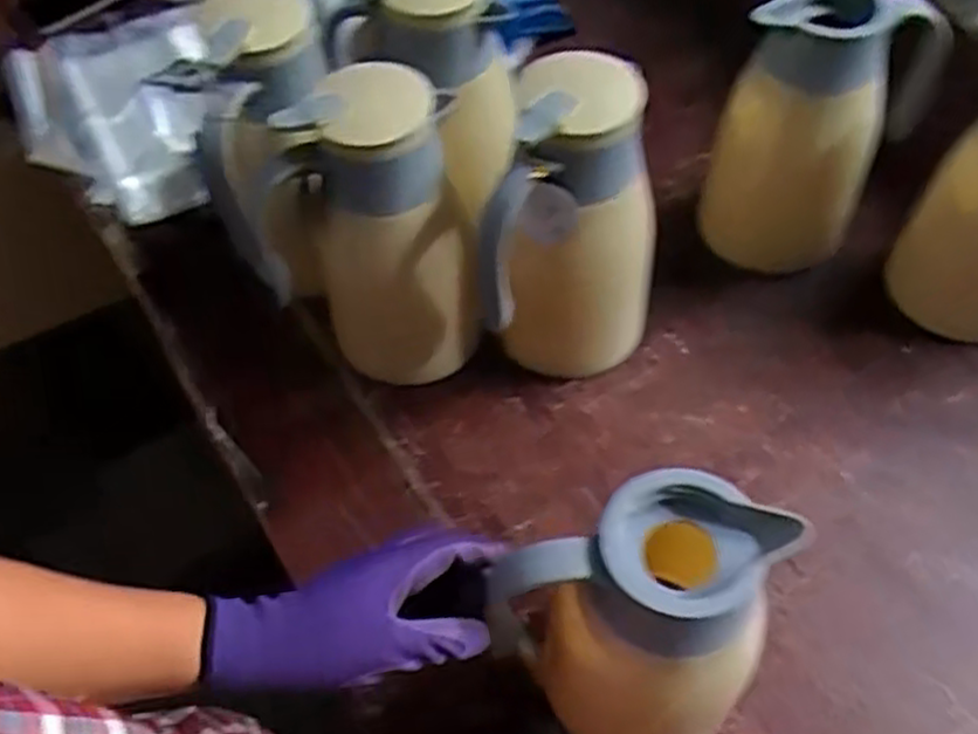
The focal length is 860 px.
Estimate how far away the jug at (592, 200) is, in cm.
68.5
